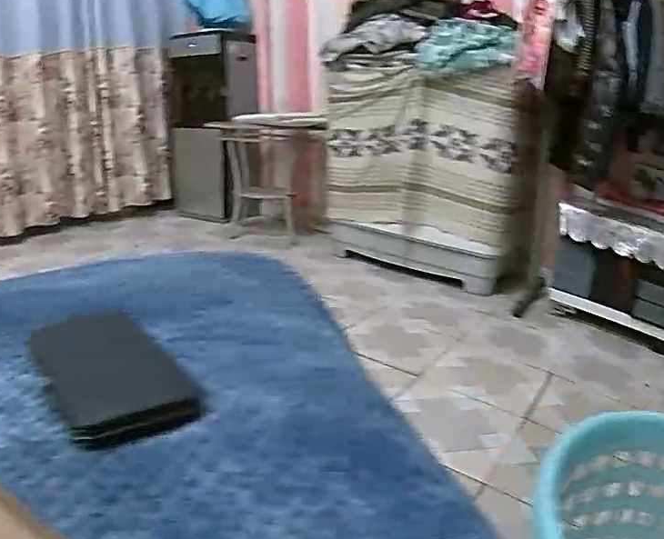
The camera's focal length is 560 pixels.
The distance from the camera to pixel column 526, row 110 is 6.3 ft.
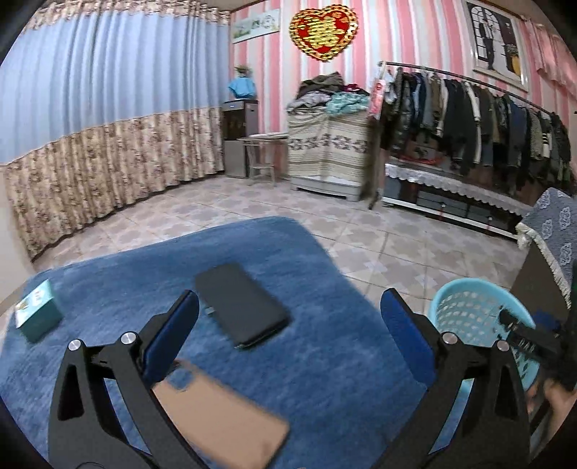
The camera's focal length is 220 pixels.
The distance from the camera to pixel column 398, row 257 is 4.0 ft.
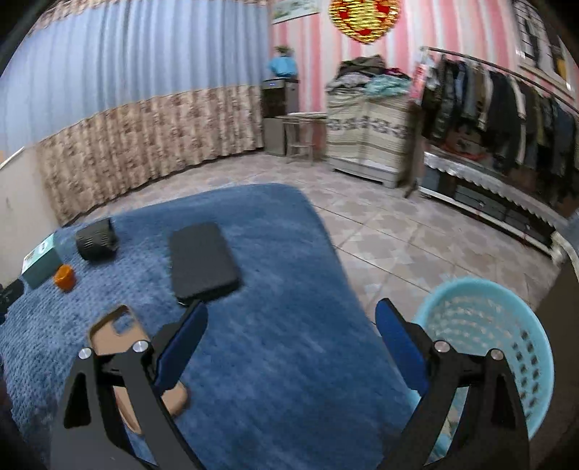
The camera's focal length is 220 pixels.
The distance from the camera to pixel column 144, row 115 is 5.5 ft.
